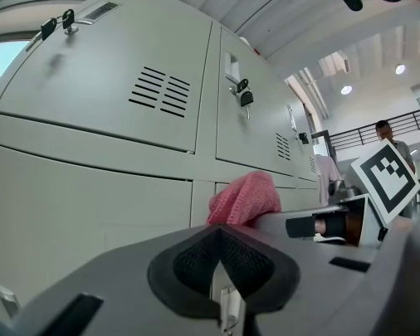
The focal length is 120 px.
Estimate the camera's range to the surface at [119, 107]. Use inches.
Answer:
4.1
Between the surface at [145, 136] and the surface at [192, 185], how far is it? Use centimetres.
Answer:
7.2
